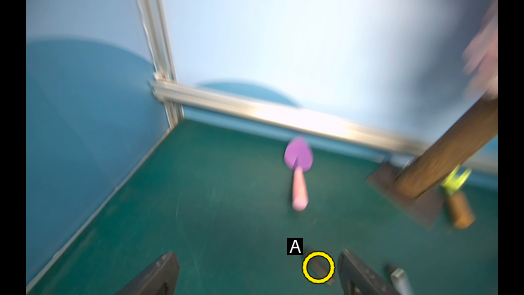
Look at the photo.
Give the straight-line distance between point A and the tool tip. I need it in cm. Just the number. 21.0
